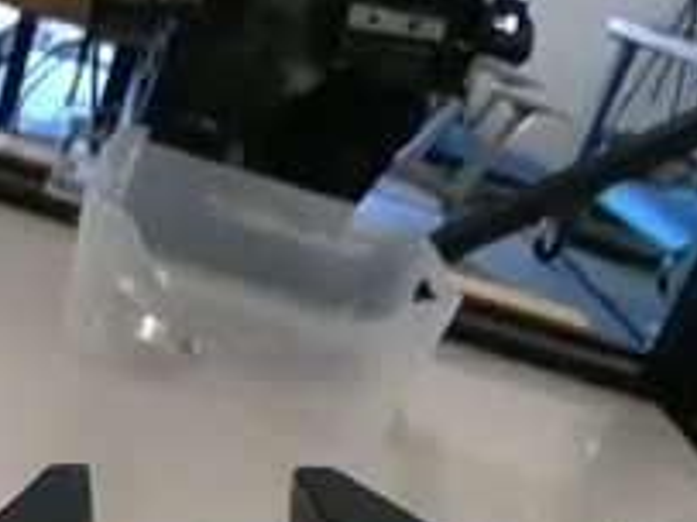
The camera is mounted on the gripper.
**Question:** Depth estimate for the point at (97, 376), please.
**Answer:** 56 cm

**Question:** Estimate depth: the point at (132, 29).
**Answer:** 61 cm

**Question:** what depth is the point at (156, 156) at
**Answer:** 65 cm

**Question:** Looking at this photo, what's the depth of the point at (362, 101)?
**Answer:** 63 cm

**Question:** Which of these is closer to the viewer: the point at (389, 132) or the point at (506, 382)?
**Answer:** the point at (389, 132)

